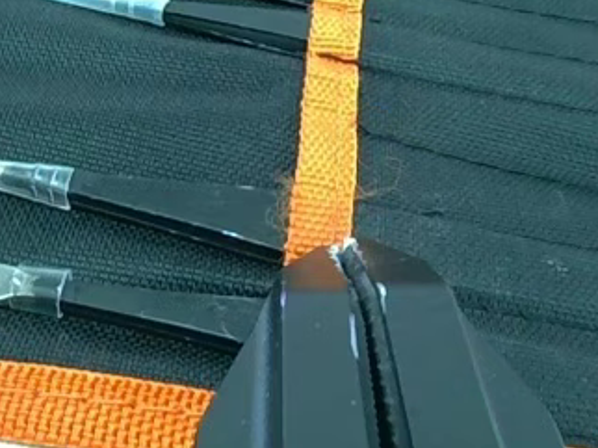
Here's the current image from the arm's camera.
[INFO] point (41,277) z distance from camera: 10.3cm
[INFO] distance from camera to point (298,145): 12.5cm
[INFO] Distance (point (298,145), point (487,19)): 5.9cm
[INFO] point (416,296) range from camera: 7.6cm
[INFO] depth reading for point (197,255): 11.0cm
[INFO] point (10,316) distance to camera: 10.1cm
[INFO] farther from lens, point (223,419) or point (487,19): point (487,19)
